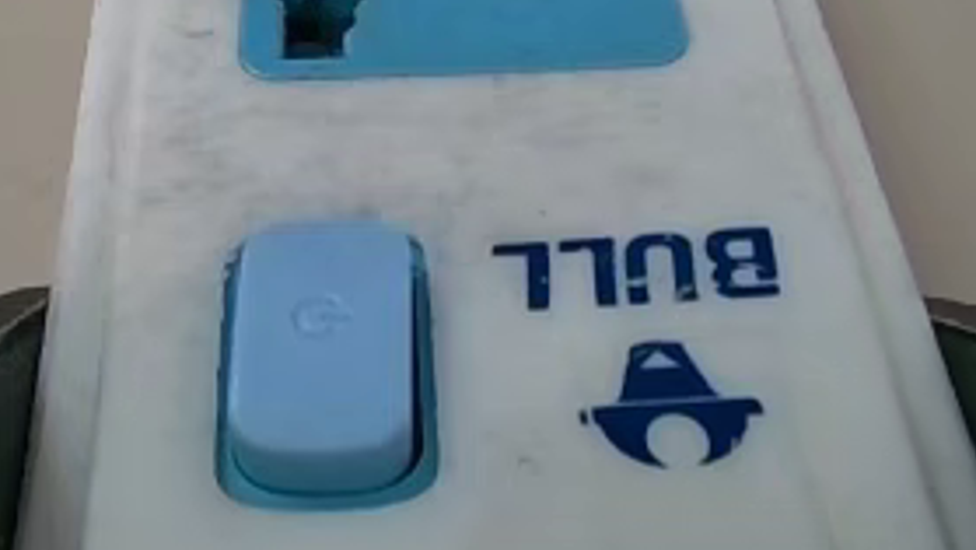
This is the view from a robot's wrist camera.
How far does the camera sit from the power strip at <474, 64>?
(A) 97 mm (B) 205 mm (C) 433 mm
A
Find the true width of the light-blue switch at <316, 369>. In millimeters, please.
12 mm.
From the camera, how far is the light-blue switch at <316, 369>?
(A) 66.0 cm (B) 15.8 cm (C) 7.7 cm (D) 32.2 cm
C
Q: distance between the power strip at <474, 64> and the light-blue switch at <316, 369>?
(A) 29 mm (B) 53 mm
A
